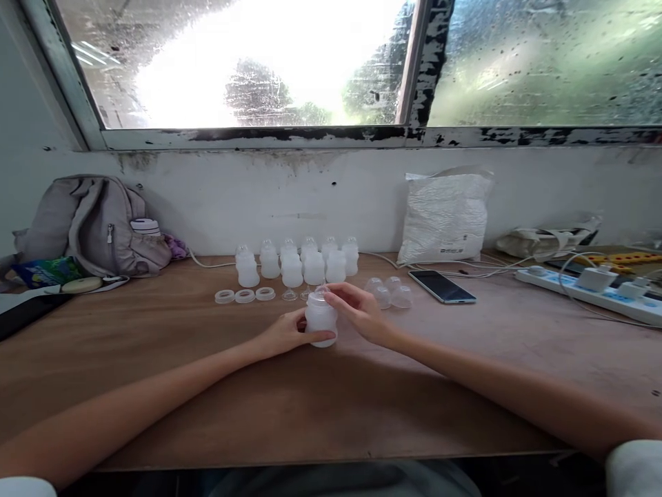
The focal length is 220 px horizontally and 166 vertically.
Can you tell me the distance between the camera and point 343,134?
24.66 inches

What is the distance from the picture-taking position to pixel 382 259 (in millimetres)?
715

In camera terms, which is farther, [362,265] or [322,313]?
[362,265]

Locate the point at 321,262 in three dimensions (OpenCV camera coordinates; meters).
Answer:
(-0.026, 0.044, 0.530)

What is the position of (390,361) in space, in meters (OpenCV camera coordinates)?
(0.083, 0.215, 0.327)

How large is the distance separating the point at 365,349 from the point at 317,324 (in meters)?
0.095

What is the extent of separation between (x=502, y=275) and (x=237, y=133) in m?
0.881

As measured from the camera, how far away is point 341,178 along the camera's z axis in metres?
0.653

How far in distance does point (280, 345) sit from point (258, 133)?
682 millimetres

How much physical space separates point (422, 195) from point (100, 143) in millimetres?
913

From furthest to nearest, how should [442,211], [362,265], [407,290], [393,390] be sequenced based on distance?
1. [362,265]
2. [442,211]
3. [407,290]
4. [393,390]

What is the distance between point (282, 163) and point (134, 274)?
0.595 metres

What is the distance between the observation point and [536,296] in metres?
0.547

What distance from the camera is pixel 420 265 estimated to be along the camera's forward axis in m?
0.674

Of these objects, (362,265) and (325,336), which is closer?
(325,336)

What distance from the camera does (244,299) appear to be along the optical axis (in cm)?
46.1

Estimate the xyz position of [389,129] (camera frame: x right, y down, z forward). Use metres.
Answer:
(0.160, -0.441, 0.649)

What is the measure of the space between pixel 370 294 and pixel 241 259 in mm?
316

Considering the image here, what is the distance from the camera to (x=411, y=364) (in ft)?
1.064

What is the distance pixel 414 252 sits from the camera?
66.9 cm

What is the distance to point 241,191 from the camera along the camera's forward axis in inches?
24.94

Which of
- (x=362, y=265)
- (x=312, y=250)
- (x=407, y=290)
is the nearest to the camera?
(x=407, y=290)
